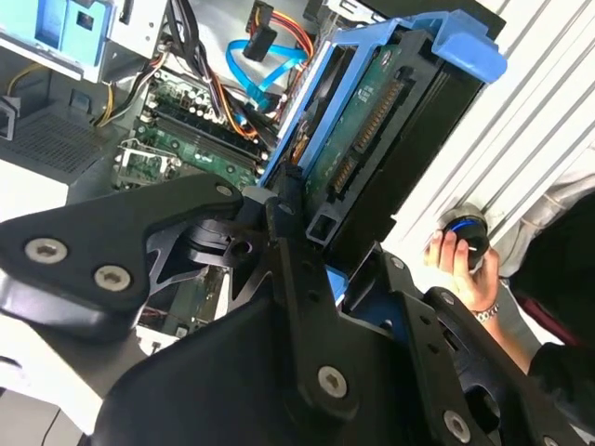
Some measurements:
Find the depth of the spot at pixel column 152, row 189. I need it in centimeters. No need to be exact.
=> 9 cm
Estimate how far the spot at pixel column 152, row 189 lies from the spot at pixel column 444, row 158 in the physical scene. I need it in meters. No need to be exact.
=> 0.47 m
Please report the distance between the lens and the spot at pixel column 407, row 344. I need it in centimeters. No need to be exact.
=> 8 cm
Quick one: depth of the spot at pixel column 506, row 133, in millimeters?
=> 473 mm
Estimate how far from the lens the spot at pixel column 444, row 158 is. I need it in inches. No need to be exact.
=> 19 in
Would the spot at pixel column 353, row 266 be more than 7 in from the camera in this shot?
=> no
